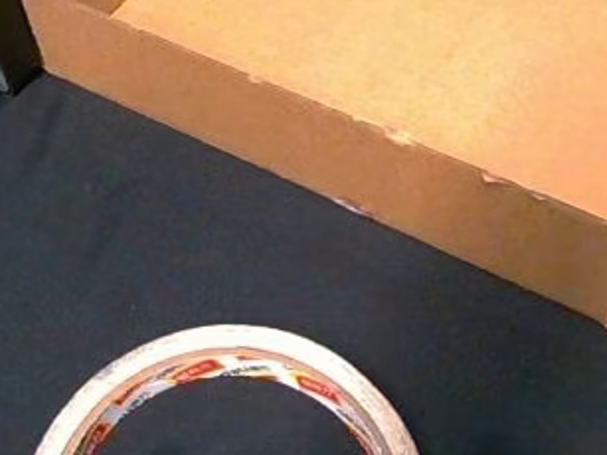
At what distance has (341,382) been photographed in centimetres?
19.2

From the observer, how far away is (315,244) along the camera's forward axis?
0.222 metres

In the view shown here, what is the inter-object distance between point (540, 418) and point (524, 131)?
0.310 feet

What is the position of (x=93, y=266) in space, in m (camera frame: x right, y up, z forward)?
(-0.059, -0.011, 0.217)

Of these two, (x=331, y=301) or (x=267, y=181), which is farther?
(x=267, y=181)

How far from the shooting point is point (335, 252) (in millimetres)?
220

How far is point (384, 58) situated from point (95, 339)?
13.4 cm

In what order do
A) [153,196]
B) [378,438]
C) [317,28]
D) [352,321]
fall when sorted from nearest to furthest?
1. [378,438]
2. [352,321]
3. [153,196]
4. [317,28]

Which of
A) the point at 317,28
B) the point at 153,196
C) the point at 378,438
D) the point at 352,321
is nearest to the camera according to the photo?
the point at 378,438

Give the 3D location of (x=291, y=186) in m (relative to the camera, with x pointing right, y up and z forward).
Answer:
(-0.004, 0.012, 0.233)

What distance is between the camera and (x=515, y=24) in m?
0.275

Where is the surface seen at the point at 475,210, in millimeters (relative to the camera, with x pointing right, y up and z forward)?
(44, 4, 200)

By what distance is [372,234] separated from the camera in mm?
224

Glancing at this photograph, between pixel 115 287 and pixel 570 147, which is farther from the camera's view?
pixel 570 147

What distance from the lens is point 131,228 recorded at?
0.225 m

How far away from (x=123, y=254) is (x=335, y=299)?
0.061 meters

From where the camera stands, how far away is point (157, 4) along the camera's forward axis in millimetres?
280

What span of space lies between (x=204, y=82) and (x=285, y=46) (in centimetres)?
5.7

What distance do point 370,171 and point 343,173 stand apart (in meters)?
0.010

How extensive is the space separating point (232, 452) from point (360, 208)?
0.079 metres

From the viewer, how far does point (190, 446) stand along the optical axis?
0.188 m

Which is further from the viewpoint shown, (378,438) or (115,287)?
(115,287)

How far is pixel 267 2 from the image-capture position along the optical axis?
0.281 m
